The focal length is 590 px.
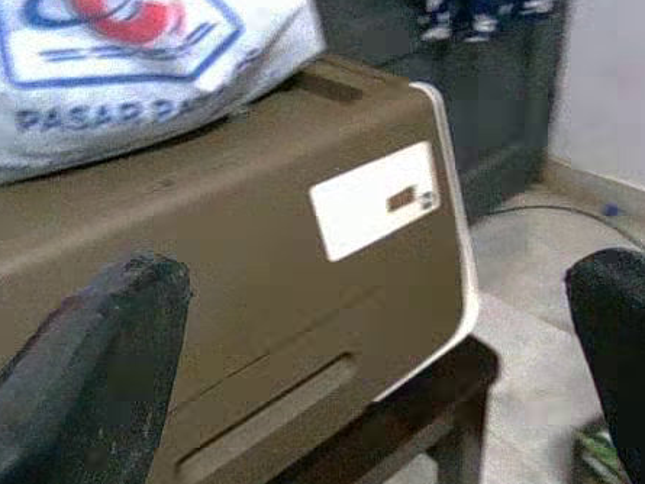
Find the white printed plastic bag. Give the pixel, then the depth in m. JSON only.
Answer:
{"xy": [63, 22], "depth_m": 0.332}

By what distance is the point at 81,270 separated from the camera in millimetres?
285

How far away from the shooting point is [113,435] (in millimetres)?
73

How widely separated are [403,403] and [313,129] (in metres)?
0.269

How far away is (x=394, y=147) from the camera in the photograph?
369 millimetres

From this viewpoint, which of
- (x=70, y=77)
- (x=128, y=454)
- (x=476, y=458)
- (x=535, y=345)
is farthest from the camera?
(x=535, y=345)

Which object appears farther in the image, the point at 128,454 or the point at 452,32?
the point at 452,32

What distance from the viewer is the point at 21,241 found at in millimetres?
280

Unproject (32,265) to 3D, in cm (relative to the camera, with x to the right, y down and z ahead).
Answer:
(-13.3, 1.1, 27.5)

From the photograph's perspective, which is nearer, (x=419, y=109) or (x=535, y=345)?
(x=419, y=109)

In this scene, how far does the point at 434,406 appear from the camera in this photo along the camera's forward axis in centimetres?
50.1

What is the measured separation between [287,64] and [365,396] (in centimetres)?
24.7

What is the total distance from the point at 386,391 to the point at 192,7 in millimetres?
283

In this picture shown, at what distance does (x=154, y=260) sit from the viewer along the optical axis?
92 millimetres

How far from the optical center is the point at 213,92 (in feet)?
1.251

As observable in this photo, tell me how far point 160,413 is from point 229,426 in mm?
267

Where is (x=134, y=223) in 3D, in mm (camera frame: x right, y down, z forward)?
(-93, -9, 294)

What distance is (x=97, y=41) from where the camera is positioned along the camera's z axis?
1.112 feet
